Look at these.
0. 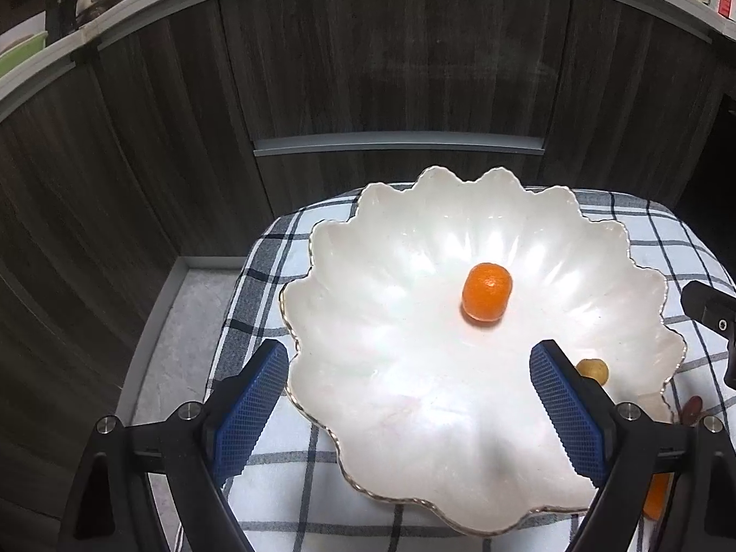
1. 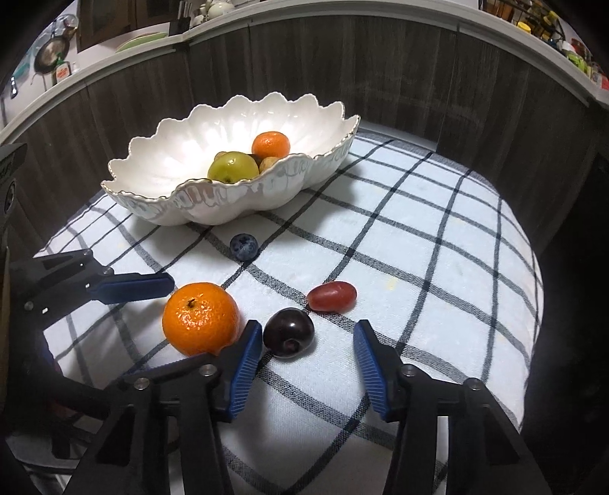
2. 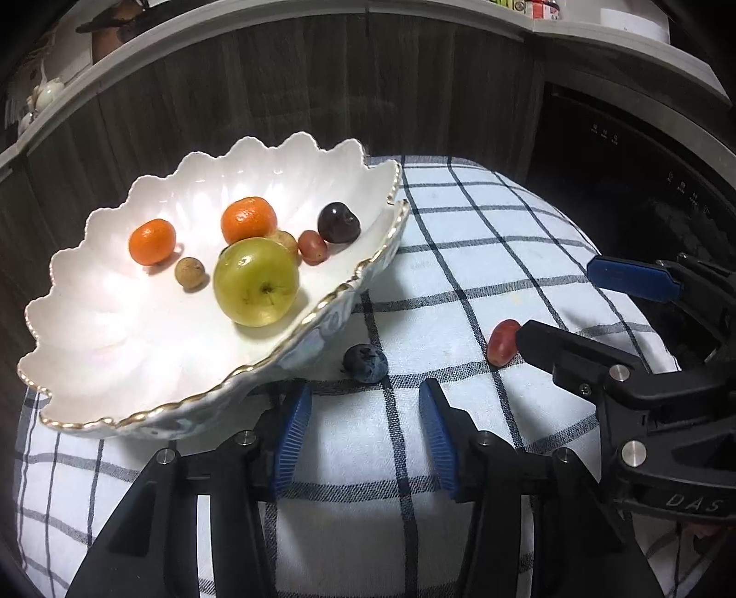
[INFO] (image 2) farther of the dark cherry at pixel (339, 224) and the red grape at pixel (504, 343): the dark cherry
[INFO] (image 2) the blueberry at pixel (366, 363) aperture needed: 2.2 cm
